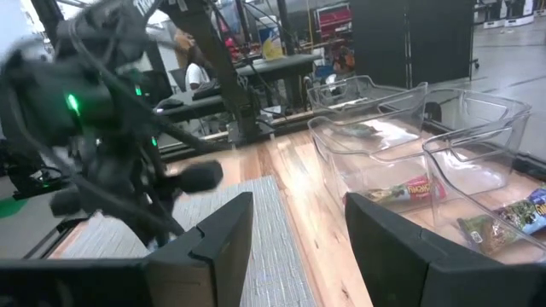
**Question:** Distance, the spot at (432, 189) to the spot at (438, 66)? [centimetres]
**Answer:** Approximately 390.4 centimetres

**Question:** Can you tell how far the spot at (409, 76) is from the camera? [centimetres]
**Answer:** Approximately 358.0 centimetres

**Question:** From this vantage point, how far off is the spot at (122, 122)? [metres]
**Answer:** Approximately 0.263 metres

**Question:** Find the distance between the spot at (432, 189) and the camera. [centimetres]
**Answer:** Approximately 34.4 centimetres

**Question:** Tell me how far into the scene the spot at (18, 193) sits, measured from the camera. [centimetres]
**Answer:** Approximately 71.1 centimetres

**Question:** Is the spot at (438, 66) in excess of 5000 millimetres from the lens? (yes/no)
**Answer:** No

